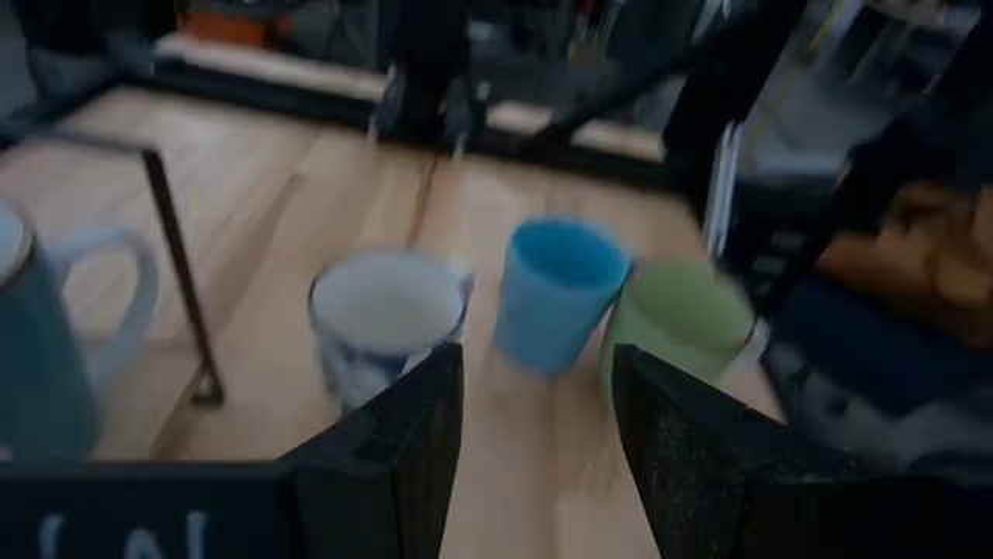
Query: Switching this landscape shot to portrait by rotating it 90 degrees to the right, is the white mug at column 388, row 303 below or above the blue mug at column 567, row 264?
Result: Above
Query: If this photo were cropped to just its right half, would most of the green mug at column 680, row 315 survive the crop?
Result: Yes
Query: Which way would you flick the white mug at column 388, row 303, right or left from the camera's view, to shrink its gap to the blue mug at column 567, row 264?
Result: Right
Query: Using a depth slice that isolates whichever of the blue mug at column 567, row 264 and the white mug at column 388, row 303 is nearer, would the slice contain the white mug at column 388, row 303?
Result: Yes
